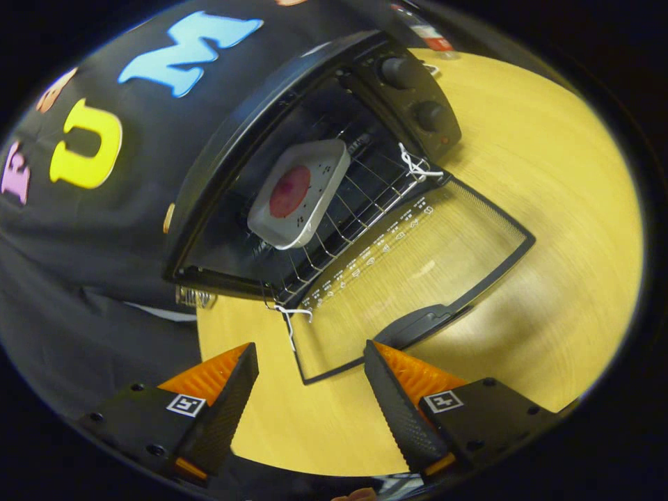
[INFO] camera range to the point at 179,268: 18 centimetres
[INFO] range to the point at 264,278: 28 centimetres
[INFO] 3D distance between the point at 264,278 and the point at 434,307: 21 centimetres
